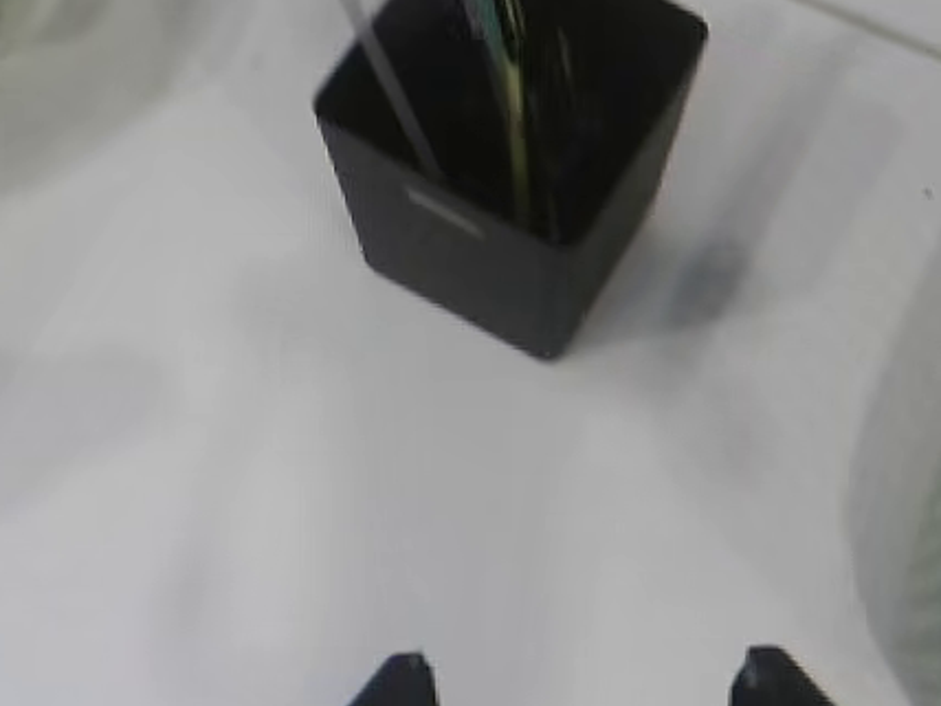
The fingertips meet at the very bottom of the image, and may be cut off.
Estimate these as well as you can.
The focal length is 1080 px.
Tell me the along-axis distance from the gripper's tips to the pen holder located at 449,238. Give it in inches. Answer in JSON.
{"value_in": 7.4}
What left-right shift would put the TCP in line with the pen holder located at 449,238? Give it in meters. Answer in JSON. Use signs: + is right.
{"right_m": -0.031}
